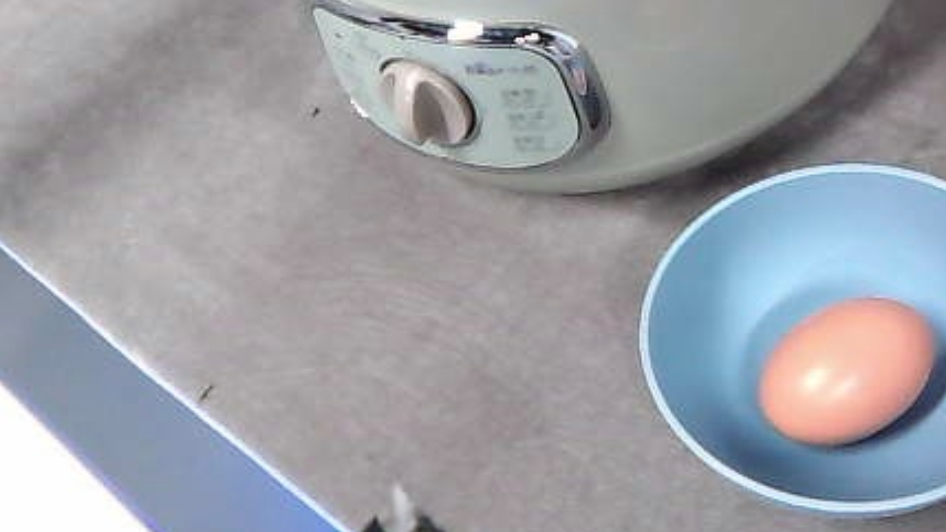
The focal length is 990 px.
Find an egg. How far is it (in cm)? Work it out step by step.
Location: (854, 363)
Opposite edges: (815, 315), (881, 430)
Size in the image = sqrt((881 - 815)^2 + (430 - 315)^2) = 133 px
Real size ≈ 4.2 cm
Distance = focal length * real size / size in the image = 990 * 4.2 / 133 = 31.3 cm
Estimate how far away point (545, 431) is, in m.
0.387
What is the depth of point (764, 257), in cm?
35.5
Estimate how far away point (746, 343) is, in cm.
36.1
